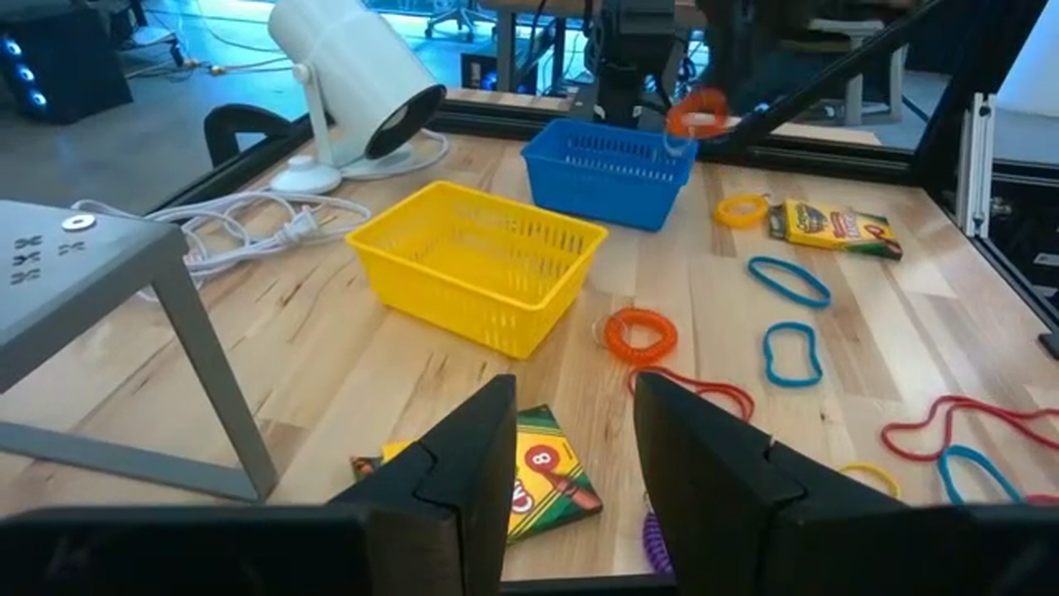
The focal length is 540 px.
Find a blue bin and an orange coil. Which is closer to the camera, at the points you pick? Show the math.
Blue bin: at (608, 176), depth ≈ 48.3 cm
Orange coil: at (631, 317), depth ≈ 39.4 cm
Depths: 39.4 < 48.3
Closer: orange coil
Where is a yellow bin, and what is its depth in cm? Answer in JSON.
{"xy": [475, 259], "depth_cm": 44.5}
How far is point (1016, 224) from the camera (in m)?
0.61
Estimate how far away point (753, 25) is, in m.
0.32
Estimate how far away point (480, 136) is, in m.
0.68
